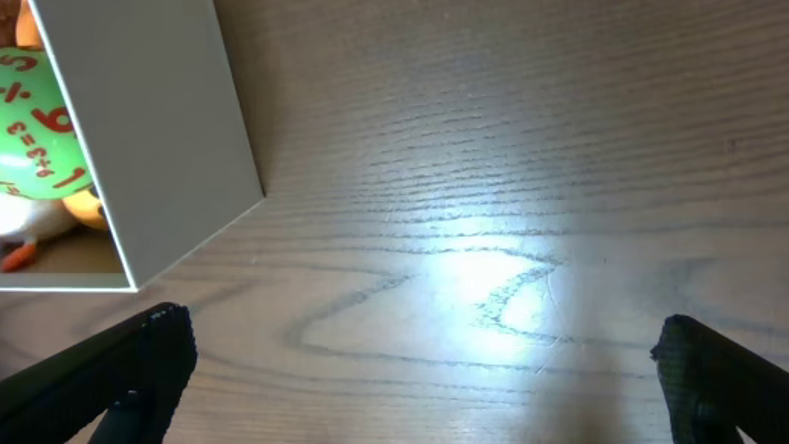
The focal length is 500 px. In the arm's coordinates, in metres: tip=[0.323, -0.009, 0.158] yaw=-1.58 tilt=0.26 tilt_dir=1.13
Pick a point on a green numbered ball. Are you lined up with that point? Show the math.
Green numbered ball: at (6, 125)
Where the gripper would land: (502, 132)
Error right in the image ≈ -0.180 m
Error up in the image ≈ 0.017 m
Image right, in the arm's axes = (cos(yaw), sin(yaw)) = (cos(-1.58), sin(-1.58)) = (-0.009, -1.000)
Image up, in the arm's axes = (-sin(yaw), cos(yaw)) = (1.000, -0.009)
Move = error right × image right + error up × image up = -0.180 × (-0.009, -1.000) + 0.017 × (1.000, -0.009) = (0.019, 0.180) m
Goal = tip + move = (0.323, -0.009) + (0.019, 0.180) = (0.342, 0.171) m
Distance to move = √(0.019² + 0.180²) = 0.181 m
Lined up (within 0.02 m)? 0.181 ≥ 0.02, so no
